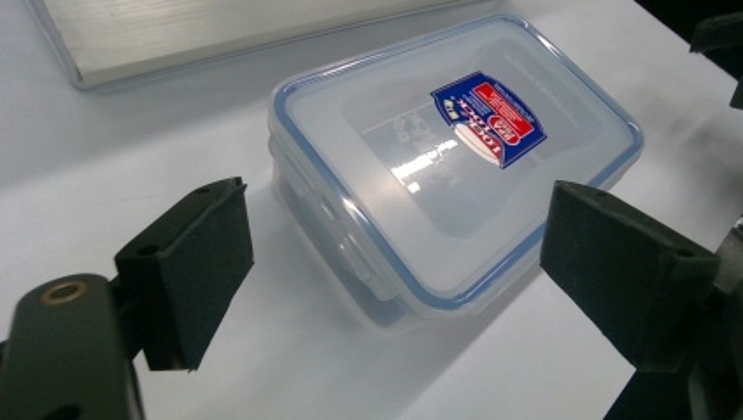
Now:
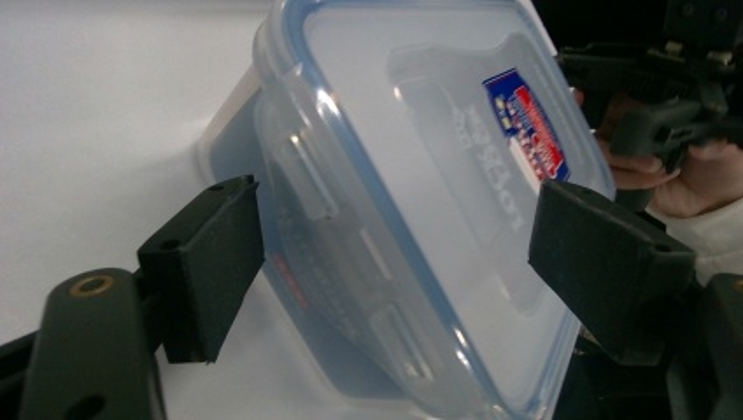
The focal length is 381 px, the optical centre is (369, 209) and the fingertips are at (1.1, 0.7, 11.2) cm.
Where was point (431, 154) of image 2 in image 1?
[373, 150]
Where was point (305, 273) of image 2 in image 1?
[314, 225]
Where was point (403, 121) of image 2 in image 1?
[355, 135]
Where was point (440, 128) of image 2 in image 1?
[383, 133]
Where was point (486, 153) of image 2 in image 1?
[424, 140]
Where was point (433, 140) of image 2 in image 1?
[376, 142]
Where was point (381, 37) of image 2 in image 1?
[341, 91]
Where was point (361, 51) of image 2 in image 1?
[326, 104]
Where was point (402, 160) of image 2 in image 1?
[352, 157]
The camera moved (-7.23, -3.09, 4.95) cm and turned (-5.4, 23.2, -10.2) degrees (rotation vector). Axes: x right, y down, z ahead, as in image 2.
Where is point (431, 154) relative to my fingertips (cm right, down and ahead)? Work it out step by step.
Match in image 1: (373, 150)
Lens distortion: small
Corrected for the turn = (373, 150) rotated by (5.4, -23.2, 10.2) degrees = (225, 93)
Shift in x = 225 - 431 = -206 px
Pixels from centre = 225 - 369 = -144 px
Depth = (focal length * move right - pixels from centre * move ahead) / shift = (381 * (-7.23) - (-144) * 4.95) / (-206) = (-2754.63 - (-712.8)) / (-206) = -2041.83 / (-206) = 9.9 cm
Right of the camera = (x - centre x) * depth / focal length = (431 - 369) * 9.9 / 381 = 1.6 cm
Down from the camera = (y - centre y) * depth / focal length = (154 - 209) * 9.9 / 381 = -1.4 cm
From the fingertips = (right, down, depth) - fingertips = (1.6, -1.4, 9.9) - (1.1, 0.7, 11.2) = (0.5, -2.1, -1.3) cm
Is that point where the fingertips would close? no
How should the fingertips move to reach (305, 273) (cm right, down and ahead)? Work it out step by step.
Match in image 1: (314, 225)
Lens distortion: small
Corrected for the turn = (314, 225) rotated by (5.4, -23.2, 10.2) degrees = (138, 161)
Shift in x = 138 - 305 = -167 px
Pixels from centre = 138 - 369 = -231 px
Depth = (focal length * move right - pixels from centre * move ahead) / shift = (381 * (-7.23) - (-231) * 4.95) / (-167) = (-2754.63 - (-1143.45)) / (-167) = -1611.18 / (-167) = 9.6 cm
Right of the camera = (x - centre x) * depth / focal length = (305 - 369) * 9.6 / 381 = -1.6 cm
Down from the camera = (y - centre y) * depth / focal length = (273 - 209) * 9.6 / 381 = 1.6 cm
From the fingertips = (right, down, depth) - fingertips = (-1.6, 1.6, 9.6) - (1.1, 0.7, 11.2) = (-2.7, 0.9, -1.6) cm
Is that point where the fingertips would close? maybe
